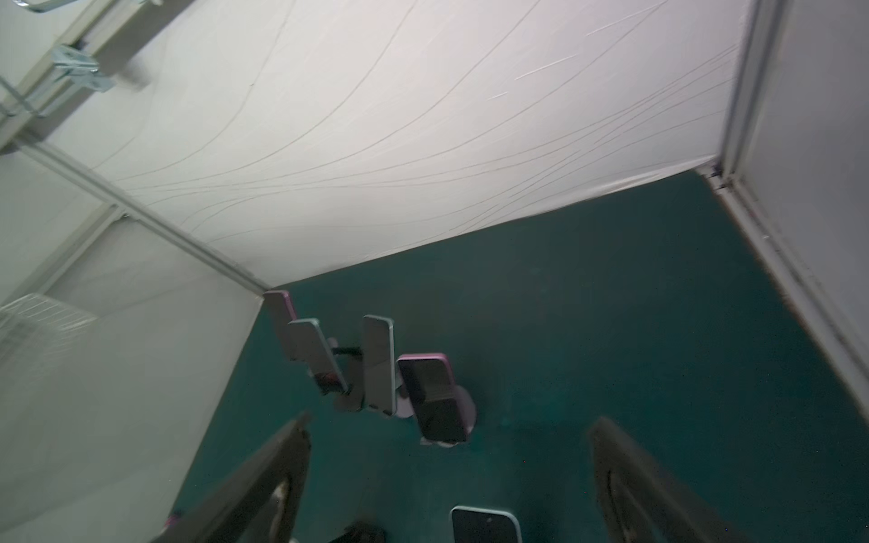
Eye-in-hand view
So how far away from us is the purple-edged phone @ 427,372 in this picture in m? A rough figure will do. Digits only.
0.39
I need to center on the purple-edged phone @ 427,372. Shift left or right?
left
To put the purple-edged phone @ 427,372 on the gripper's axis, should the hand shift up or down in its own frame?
down
